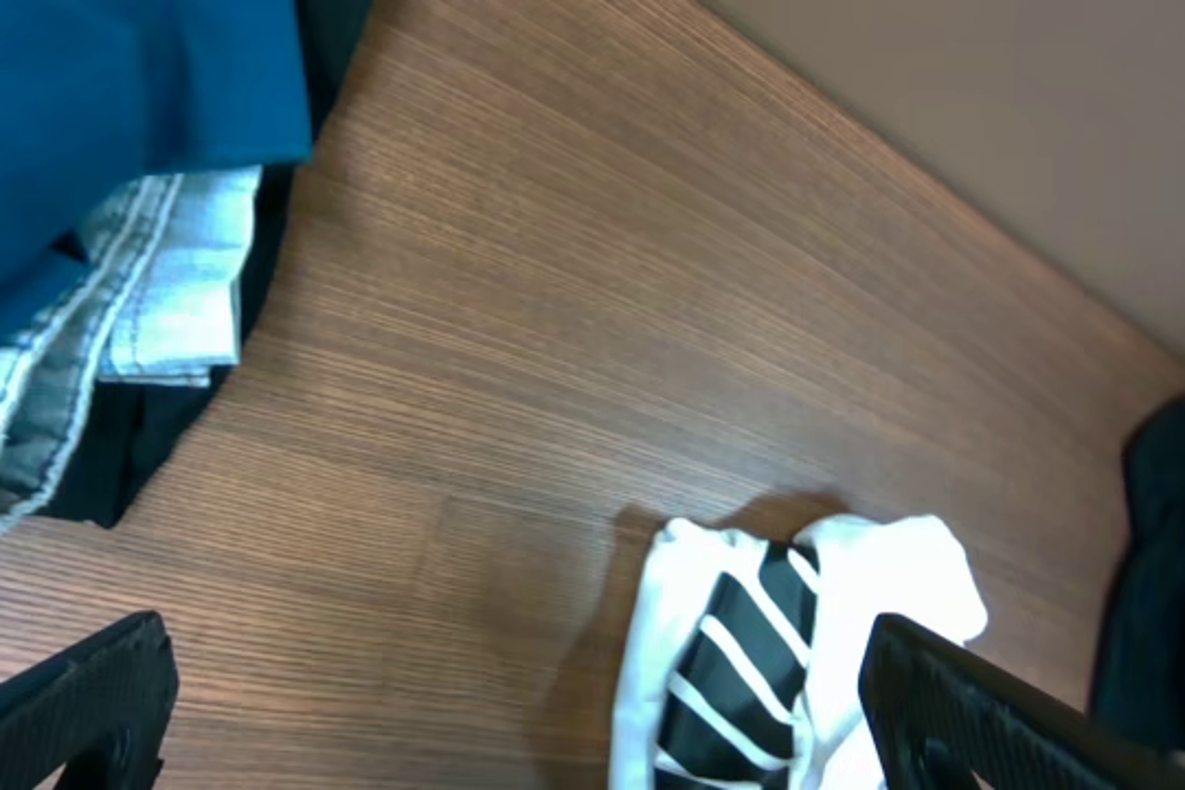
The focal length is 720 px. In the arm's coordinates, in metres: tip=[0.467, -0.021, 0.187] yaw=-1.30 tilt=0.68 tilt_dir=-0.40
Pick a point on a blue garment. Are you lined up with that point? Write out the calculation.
Blue garment: pixel (7, 106)
Going straight down, the gripper lands at: (286, 512)
Offset right in the picture ~ -0.074 m
Offset up in the picture ~ 0.094 m
Picture right, in the arm's axes = (cos(yaw), sin(yaw)) = (cos(-1.30), sin(-1.30)) = (0.267, -0.964)
Picture up, in the arm's axes = (-sin(yaw), cos(yaw)) = (0.964, 0.267)
Move = offset right * picture right + offset up * picture up = -0.074 * (0.267, -0.964) + 0.094 * (0.964, 0.267) = (0.071, 0.096) m
Goal = tip + move = (0.467, -0.021) + (0.071, 0.096) = (0.538, 0.075) m
Length of the move = sqrt(0.071**2 + 0.096**2) = 0.119 m
Lined up (within 0.02 m)? 0.119 >= 0.02, so no
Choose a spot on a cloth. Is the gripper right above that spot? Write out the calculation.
Cloth: pixel (738, 716)
Going straight down, the gripper lands at: (286, 512)
Offset right in the picture ~ 0.196 m
Offset up in the picture ~ -0.097 m
Picture right, in the arm's axes = (cos(yaw), sin(yaw)) = (cos(-1.30), sin(-1.30)) = (0.267, -0.964)
Picture up, in the arm's axes = (-sin(yaw), cos(yaw)) = (0.964, 0.267)
Move = offset right * picture right + offset up * picture up = 0.196 * (0.267, -0.964) + (-0.097) * (0.964, 0.267) = (-0.041, -0.215) m
Goal = tip + move = (0.467, -0.021) + (-0.041, -0.215) = (0.426, -0.236) m
Length of the move = sqrt((-0.041)**2 + (-0.215)**2) = 0.219 m
Lined up (within 0.02 m)? 0.219 >= 0.02, so no
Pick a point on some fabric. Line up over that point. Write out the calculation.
Fabric: pixel (143, 415)
Going straight down, the gripper lands at: (286, 512)
Offset right in the picture ~ -0.050 m
Offset up in the picture ~ 0.035 m
Picture right, in the arm's axes = (cos(yaw), sin(yaw)) = (cos(-1.30), sin(-1.30)) = (0.267, -0.964)
Picture up, in the arm's axes = (-sin(yaw), cos(yaw)) = (0.964, 0.267)
Move = offset right * picture right + offset up * picture up = -0.050 * (0.267, -0.964) + 0.035 * (0.964, 0.267) = (0.020, 0.058) m
Goal = tip + move = (0.467, -0.021) + (0.020, 0.058) = (0.487, 0.037) m
Length of the move = sqrt(0.020**2 + 0.058**2) = 0.061 m
Lined up before the move (within 0.02 m)? 0.061 >= 0.02, so no
